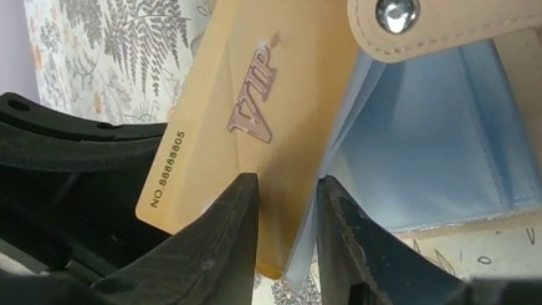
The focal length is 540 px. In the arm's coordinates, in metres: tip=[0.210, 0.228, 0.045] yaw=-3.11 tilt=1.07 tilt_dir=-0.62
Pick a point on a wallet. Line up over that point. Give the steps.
Wallet: pixel (440, 126)
Spot straight below the gripper: (290, 184)
Error right in the picture: about 0.024 m
Error up in the picture: about 0.017 m
Picture right, in the arm's axes = (cos(yaw), sin(yaw)) = (cos(-3.11), sin(-3.11)) = (-1.000, -0.032)
Picture up, in the arm's axes = (-sin(yaw), cos(yaw)) = (0.032, -1.000)
Move = error right * picture right + error up * picture up = 0.024 * (-1.000, -0.032) + 0.017 * (0.032, -1.000) = (-0.023, -0.018) m
New position = tip + move = (0.210, 0.228) + (-0.023, -0.018) = (0.187, 0.210) m
Length of the move = sqrt((-0.023)^2 + (-0.018)^2) = 0.029 m
Lined up before the move (within 0.02 m)? 0.029 >= 0.02, so no
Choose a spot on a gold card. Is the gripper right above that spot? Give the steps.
Gold card: pixel (256, 107)
Spot straight below the gripper: (290, 184)
Error right in the picture: about -0.016 m
Error up in the picture: about 0.019 m
Picture right, in the arm's axes = (cos(yaw), sin(yaw)) = (cos(-3.11), sin(-3.11)) = (-1.000, -0.032)
Picture up, in the arm's axes = (-sin(yaw), cos(yaw)) = (0.032, -1.000)
Move = error right * picture right + error up * picture up = -0.016 * (-1.000, -0.032) + 0.019 * (0.032, -1.000) = (0.017, -0.018) m
New position = tip + move = (0.210, 0.228) + (0.017, -0.018) = (0.227, 0.210) m
Length of the move = sqrt(0.017^2 + (-0.018)^2) = 0.025 m
Lined up (within 0.02 m)? 0.025 >= 0.02, so no
